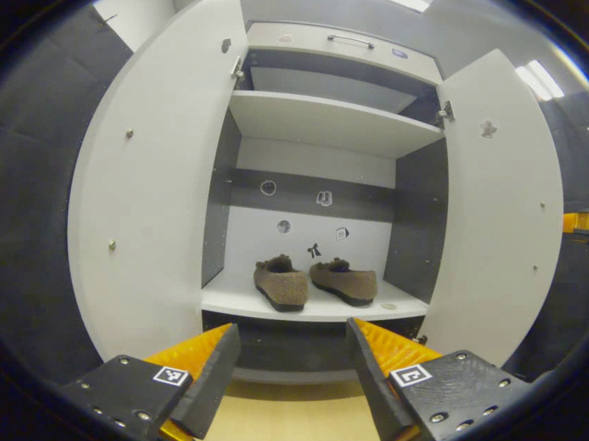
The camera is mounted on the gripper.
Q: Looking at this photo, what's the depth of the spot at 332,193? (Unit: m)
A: Close to 0.644 m.
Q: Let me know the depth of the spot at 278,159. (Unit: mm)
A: It's about 635 mm away.
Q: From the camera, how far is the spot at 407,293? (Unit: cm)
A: Depth: 52.1 cm.
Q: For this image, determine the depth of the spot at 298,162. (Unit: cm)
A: Roughly 63.8 cm.
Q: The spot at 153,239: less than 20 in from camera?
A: yes
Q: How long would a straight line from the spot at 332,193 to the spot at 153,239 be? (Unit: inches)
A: My estimate is 20.5 in.
